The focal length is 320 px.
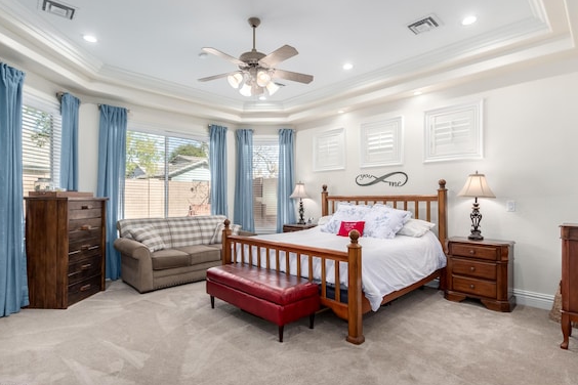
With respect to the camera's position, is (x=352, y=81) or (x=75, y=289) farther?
(x=352, y=81)

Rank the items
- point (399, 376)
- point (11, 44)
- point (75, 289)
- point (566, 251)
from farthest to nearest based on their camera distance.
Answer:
point (75, 289), point (11, 44), point (566, 251), point (399, 376)

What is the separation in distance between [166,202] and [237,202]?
130 cm

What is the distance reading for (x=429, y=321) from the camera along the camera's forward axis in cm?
315

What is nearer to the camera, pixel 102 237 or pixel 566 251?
pixel 566 251

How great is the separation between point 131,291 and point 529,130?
5.12m

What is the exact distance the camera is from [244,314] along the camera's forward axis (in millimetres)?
3267

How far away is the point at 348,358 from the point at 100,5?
3.66 metres

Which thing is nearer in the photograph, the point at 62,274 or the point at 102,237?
the point at 62,274

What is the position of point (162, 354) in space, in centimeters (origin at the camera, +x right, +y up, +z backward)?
(-98, -125, -245)

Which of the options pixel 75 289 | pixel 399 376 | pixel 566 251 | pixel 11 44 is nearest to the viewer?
pixel 399 376

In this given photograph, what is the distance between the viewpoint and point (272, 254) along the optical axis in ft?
11.6

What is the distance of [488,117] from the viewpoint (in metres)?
3.91

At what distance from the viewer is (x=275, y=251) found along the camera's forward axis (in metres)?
3.42

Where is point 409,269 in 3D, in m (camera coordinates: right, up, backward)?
(1.24, -0.80, -3.34)

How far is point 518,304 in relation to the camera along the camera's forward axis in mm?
3642

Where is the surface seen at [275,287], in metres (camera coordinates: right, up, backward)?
(-0.12, -0.81, -2.74)

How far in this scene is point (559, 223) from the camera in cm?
342

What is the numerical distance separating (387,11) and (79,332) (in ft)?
13.4

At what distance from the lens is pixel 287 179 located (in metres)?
6.16

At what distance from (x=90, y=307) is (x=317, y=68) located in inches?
158

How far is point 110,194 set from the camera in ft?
15.3

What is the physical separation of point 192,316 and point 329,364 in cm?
156
